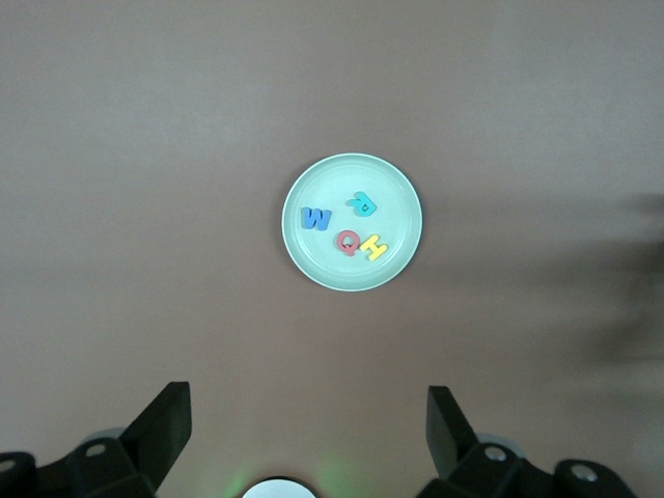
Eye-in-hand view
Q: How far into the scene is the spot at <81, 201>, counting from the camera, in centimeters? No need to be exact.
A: ~58 centimeters.
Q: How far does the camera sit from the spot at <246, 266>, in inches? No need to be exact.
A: ~24 inches.
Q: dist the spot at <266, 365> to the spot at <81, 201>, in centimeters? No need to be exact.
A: ~37 centimeters.
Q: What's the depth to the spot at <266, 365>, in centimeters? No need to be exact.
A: ~64 centimeters.
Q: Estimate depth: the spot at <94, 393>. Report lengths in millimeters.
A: ~650 millimeters.
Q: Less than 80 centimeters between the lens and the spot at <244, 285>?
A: Yes.
